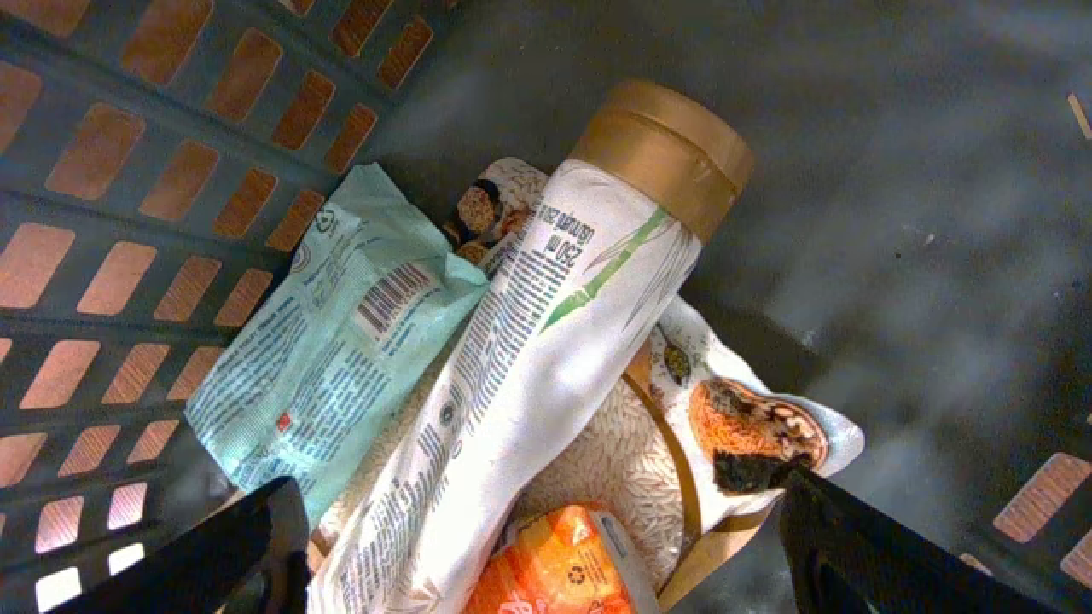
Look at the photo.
**Question:** Hey, which is nearer the camera, the barcode or the small orange packet located at x=567, y=570?
(a) the small orange packet
(b) the barcode
**Answer:** a

**Question:** Give me the depth of the teal packet located at x=297, y=399.
(a) 38 cm
(b) 18 cm
**Answer:** b

**Question:** How long do you think the teal packet located at x=297, y=399 is?
(a) 11 cm
(b) 6 cm
**Answer:** a

